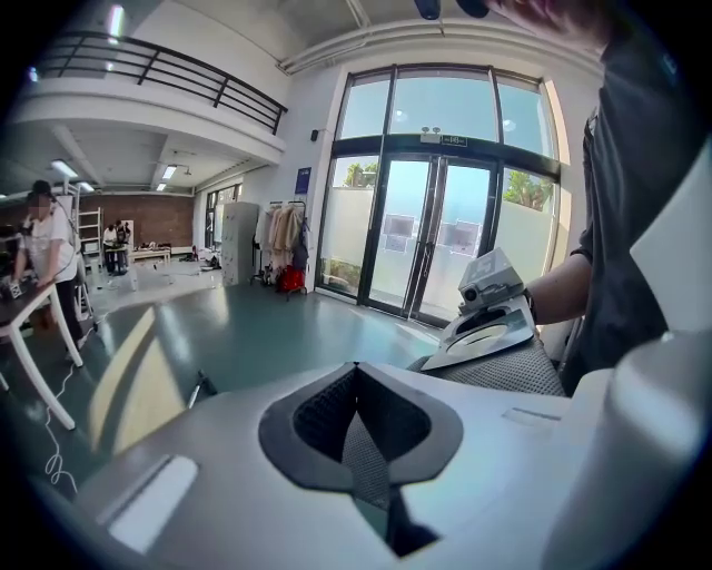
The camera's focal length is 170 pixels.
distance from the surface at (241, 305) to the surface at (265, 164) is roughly 9.1 ft
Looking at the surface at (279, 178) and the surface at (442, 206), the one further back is the surface at (279, 178).
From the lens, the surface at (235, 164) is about 10.1 ft away.
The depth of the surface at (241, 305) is 6.8 ft.
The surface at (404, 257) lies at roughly 7.8 ft from the camera.
